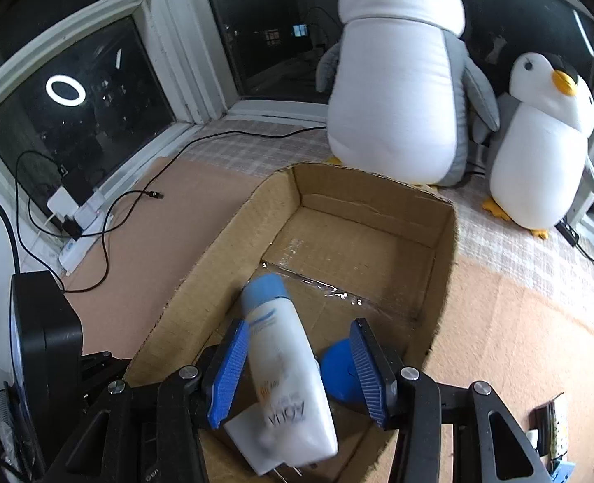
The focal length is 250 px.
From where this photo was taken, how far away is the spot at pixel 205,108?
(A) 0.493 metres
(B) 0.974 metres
A
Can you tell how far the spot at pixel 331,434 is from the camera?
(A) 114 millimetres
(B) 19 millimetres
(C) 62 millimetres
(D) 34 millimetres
A
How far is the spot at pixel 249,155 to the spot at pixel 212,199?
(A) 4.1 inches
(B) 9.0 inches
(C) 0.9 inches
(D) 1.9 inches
A
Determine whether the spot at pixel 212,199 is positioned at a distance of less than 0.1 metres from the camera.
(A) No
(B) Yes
A
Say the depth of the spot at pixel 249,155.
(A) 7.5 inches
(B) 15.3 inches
B
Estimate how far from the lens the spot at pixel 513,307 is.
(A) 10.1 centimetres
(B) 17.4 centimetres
B
